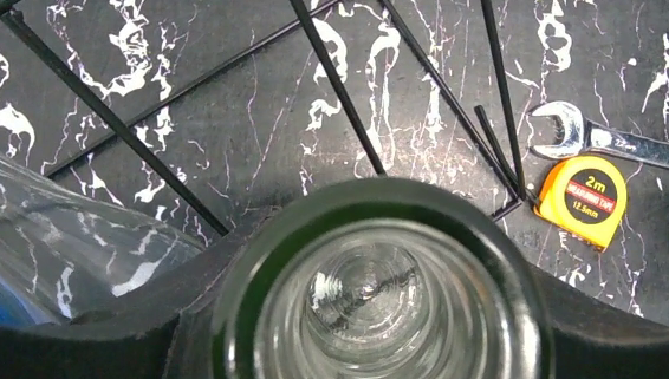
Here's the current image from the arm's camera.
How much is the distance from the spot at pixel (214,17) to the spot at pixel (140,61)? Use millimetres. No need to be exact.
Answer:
60
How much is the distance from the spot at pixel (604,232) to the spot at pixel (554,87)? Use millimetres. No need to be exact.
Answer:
110
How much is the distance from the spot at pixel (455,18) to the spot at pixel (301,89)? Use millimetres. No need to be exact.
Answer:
124
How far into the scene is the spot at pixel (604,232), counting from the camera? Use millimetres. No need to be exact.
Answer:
348
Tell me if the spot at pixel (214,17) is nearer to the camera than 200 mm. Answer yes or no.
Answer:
no
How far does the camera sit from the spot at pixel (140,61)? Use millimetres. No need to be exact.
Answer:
360
